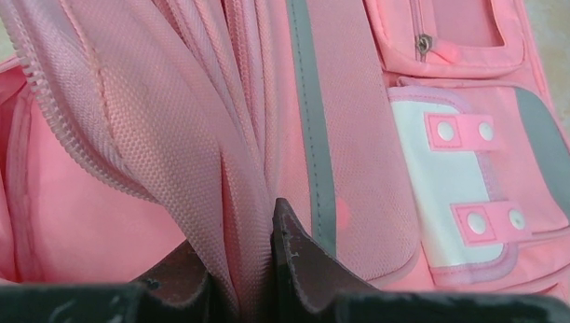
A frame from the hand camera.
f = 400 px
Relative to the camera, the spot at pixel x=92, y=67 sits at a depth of 3 in.
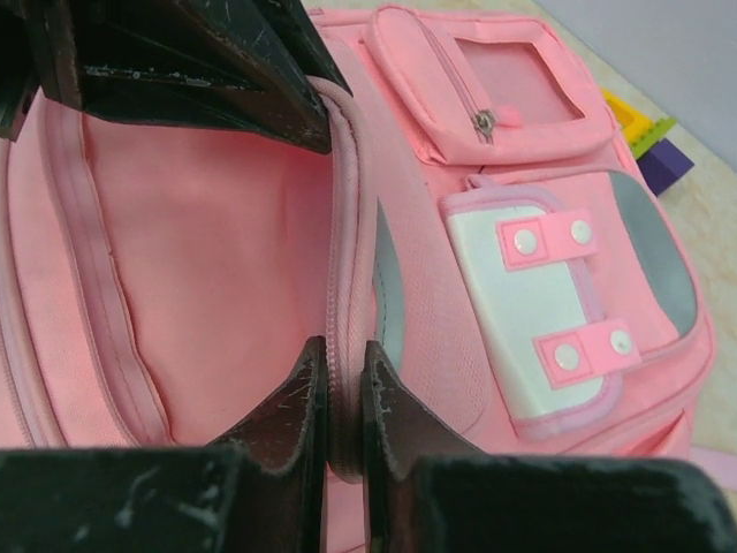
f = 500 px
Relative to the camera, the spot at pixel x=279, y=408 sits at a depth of 4 in.
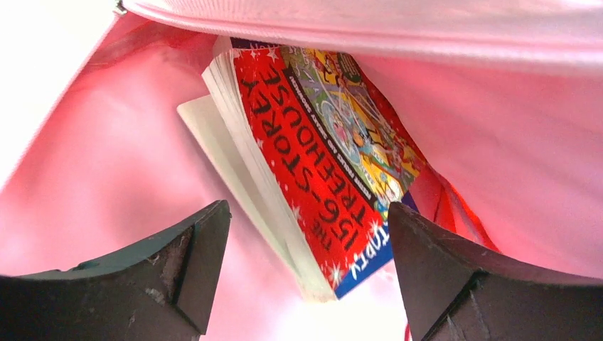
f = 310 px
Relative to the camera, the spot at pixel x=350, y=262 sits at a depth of 7 in.
